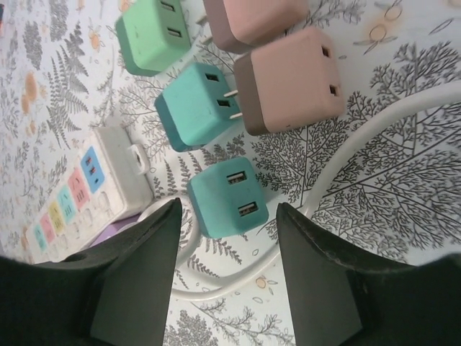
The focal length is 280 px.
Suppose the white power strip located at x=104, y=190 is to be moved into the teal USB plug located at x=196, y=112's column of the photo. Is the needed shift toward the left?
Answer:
no
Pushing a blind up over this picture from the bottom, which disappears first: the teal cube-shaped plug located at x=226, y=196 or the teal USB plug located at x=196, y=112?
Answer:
the teal cube-shaped plug
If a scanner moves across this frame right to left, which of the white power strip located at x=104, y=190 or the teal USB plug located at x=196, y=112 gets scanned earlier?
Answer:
the teal USB plug
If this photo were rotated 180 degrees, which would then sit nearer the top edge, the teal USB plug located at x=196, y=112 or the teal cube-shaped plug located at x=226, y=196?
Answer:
the teal cube-shaped plug
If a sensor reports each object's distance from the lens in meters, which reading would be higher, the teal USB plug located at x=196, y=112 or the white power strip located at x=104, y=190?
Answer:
the white power strip
